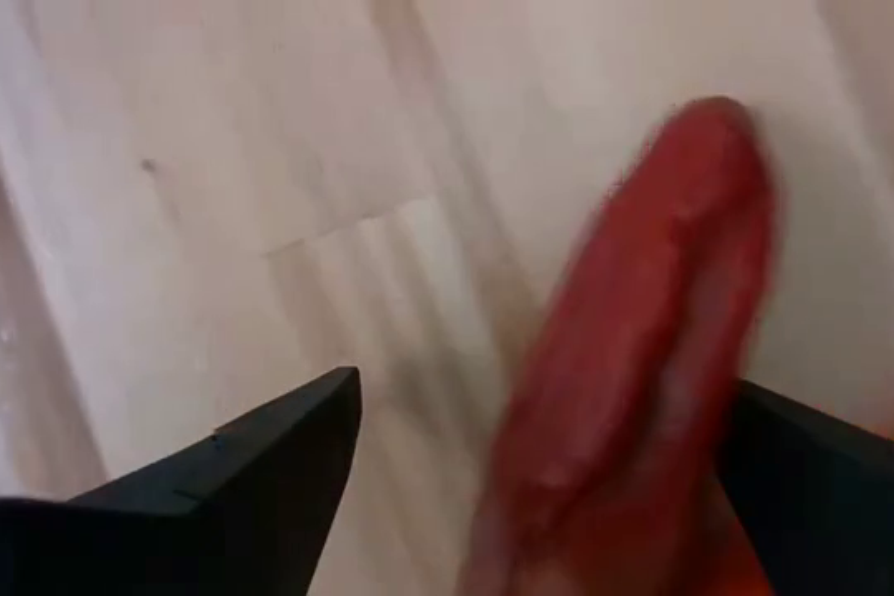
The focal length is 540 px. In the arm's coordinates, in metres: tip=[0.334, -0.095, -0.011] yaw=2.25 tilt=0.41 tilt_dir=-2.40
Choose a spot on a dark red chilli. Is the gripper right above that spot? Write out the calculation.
Dark red chilli: at (639, 365)
Going straight down, the gripper lands at: (542, 395)
Offset right in the picture ≈ 0.014 m
Offset up in the picture ≈ 0.008 m
Picture right, in the arm's axes = (cos(yaw), sin(yaw)) = (cos(2.25), sin(2.25)) = (-0.628, 0.778)
Picture up, in the arm's axes = (-sin(yaw), cos(yaw)) = (-0.778, -0.628)
Move = offset right · picture right + offset up · picture up = 0.014 · (-0.628, 0.778) + 0.008 · (-0.778, -0.628) = (-0.015, 0.006) m
Goal = tip + move = (0.334, -0.095) + (-0.015, 0.006) = (0.319, -0.089) m
Length of the move = √((-0.015)² + 0.006²) = 0.016 m
Lined up (within 0.02 m)? 0.016 < 0.02, so yes
